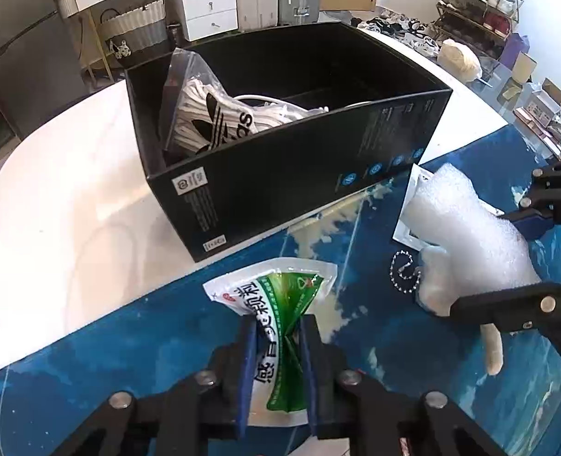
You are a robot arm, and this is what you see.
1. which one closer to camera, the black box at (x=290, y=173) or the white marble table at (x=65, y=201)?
the black box
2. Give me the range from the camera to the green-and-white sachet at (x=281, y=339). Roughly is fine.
0.11 meters
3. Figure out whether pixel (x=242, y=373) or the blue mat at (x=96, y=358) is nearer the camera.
pixel (x=242, y=373)
